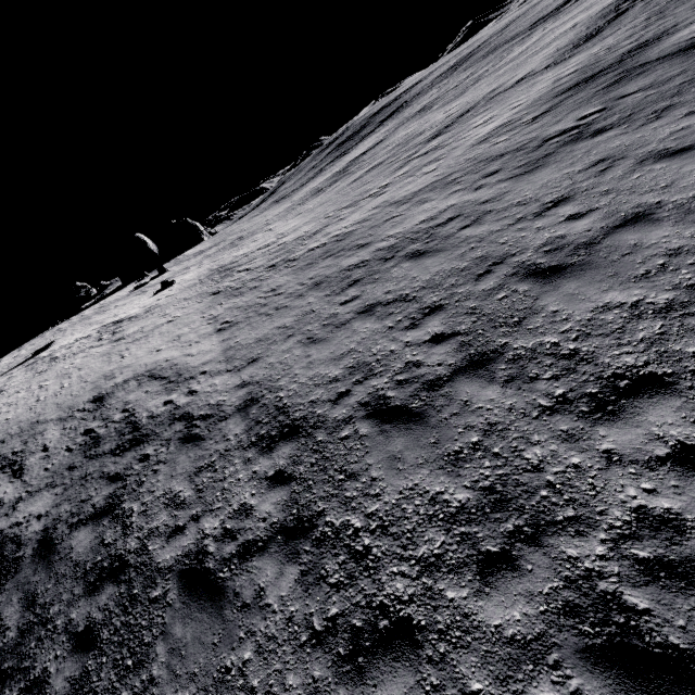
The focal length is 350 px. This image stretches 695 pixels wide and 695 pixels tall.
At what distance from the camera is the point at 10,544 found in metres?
9.14

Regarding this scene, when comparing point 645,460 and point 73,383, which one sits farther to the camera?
point 73,383

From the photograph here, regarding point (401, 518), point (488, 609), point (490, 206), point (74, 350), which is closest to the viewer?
point (488, 609)

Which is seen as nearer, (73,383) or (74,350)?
(73,383)

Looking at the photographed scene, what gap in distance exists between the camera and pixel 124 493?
859 centimetres

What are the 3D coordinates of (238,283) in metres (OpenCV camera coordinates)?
(-6.17, -3.59, 19.64)

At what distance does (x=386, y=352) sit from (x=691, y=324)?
188 inches

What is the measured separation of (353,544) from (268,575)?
1.43 metres

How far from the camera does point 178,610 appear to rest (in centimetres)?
543

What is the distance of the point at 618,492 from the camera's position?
3637 mm

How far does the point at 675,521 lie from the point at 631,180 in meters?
7.32

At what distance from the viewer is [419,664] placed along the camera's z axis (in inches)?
138

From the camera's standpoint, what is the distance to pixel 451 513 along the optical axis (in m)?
4.40

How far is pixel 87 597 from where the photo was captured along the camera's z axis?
6574 millimetres

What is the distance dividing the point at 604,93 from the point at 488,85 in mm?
19228

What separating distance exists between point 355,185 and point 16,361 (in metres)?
36.6

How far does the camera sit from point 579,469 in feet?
13.1

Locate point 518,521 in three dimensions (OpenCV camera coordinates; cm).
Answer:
(194, 197, 393)

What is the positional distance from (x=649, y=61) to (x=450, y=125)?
44.5ft

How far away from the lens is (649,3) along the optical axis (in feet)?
57.5

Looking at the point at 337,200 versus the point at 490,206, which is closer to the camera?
the point at 490,206

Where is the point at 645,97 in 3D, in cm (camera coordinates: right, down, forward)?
(858, -720, 1000)

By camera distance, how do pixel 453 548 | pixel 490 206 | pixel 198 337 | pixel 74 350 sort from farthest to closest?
pixel 74 350 > pixel 198 337 > pixel 490 206 > pixel 453 548
